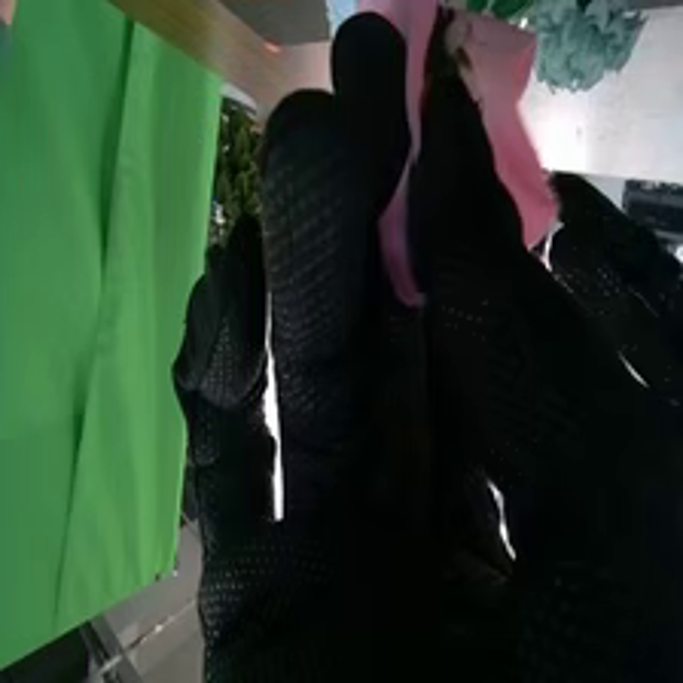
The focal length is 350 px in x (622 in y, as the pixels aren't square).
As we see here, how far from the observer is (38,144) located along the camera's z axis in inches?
34.41

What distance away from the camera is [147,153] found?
3.711ft

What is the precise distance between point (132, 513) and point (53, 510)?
0.783ft

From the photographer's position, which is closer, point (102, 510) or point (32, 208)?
point (32, 208)

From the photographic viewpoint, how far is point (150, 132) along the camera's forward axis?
3.713 feet

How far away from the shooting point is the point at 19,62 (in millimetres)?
804

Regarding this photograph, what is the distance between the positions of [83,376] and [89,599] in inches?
17.05

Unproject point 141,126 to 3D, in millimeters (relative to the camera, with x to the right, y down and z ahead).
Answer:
(-657, -387, 1105)

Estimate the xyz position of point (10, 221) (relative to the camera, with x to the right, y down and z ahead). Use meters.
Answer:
(-0.840, -0.167, 0.859)

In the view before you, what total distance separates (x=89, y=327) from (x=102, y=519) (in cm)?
37.5

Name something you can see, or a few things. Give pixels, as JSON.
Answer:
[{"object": "teal flower", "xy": [586, 38]}]

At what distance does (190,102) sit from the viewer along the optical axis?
1175 mm

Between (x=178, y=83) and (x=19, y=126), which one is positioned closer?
(x=19, y=126)

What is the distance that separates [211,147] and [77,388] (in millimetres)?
613

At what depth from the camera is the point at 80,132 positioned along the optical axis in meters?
0.956

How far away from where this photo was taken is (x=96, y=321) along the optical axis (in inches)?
42.34

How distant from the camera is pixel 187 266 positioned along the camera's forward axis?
4.134ft
